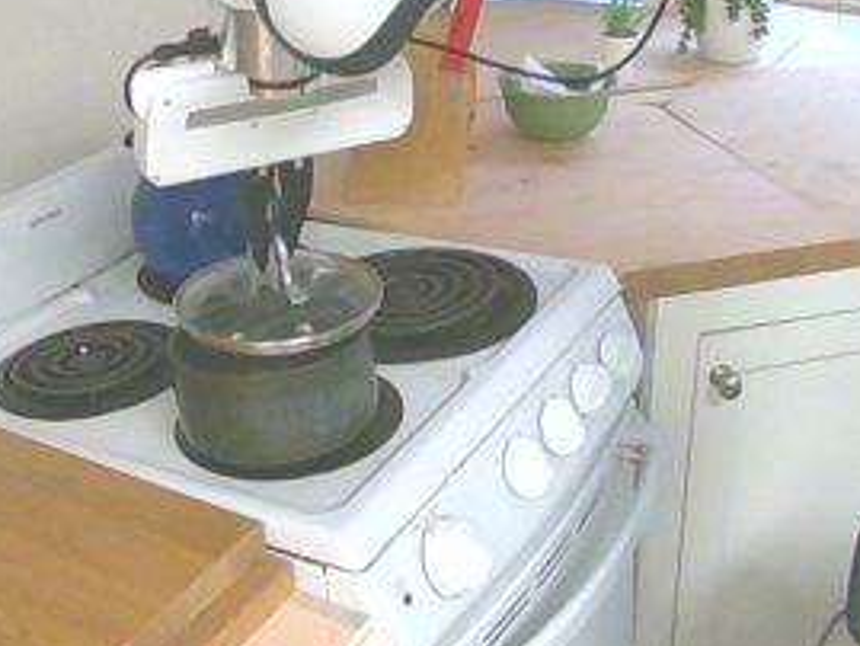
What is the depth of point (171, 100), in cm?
83.1
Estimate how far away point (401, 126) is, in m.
0.91
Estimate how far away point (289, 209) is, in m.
0.92
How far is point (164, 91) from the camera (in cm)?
82.8
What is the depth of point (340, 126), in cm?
89.1
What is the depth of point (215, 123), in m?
0.85
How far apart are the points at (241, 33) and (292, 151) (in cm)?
10.8
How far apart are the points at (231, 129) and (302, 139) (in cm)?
5.4
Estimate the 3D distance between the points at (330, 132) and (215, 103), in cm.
9.2
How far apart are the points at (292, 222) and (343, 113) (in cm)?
9.3
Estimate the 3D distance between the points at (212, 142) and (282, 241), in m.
0.11
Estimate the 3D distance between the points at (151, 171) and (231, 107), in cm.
6.9
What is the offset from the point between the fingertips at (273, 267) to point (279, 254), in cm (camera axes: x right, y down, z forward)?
0.5, -1.0, -1.0
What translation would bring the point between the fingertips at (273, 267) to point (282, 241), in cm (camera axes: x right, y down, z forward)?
0.7, -1.9, -2.4
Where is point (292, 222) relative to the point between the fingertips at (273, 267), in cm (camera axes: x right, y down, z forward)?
1.4, -3.3, -3.1
